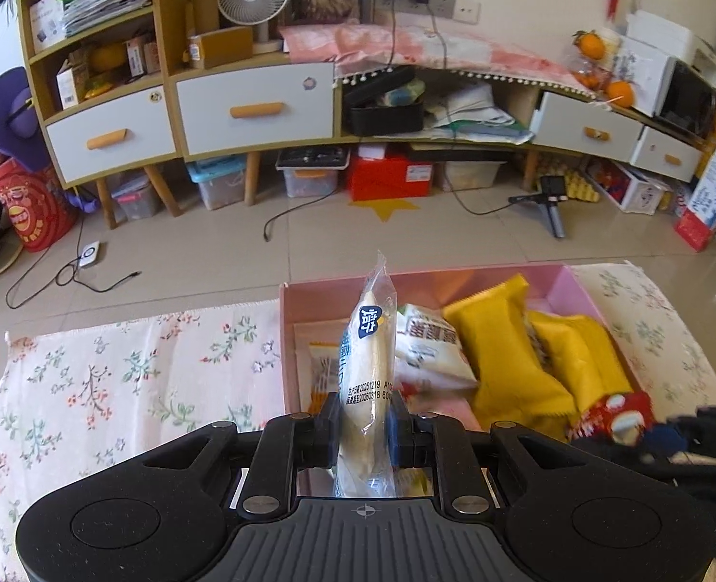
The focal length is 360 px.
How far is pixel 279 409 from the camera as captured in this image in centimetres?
23.4

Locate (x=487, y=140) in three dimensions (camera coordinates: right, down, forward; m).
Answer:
(0.336, -0.400, 0.842)

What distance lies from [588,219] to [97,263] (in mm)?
1519

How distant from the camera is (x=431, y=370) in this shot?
8.46 inches

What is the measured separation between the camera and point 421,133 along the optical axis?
83.9 centimetres

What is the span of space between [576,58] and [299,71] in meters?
0.958

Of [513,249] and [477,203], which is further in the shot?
[477,203]

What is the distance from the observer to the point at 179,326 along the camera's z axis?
27.8cm

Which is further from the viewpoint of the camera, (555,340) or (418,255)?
(418,255)

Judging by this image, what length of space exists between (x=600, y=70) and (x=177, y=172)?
1428 mm

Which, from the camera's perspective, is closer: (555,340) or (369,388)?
(369,388)

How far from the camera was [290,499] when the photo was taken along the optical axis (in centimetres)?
6.0

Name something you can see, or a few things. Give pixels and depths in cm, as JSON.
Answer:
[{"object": "tiled floor", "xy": [318, 242], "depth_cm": 85.6}, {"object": "pink box", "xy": [570, 283], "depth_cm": 28.0}, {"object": "long pale snack bar", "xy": [369, 362], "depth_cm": 13.7}, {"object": "wooden cabinet", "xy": [251, 108], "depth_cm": 71.6}]

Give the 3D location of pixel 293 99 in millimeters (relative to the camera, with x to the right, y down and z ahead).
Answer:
(-149, -438, 728)

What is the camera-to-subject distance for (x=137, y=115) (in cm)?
65.3

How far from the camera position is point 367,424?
0.125 meters

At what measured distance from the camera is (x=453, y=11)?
818mm

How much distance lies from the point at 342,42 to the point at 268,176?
43.7cm
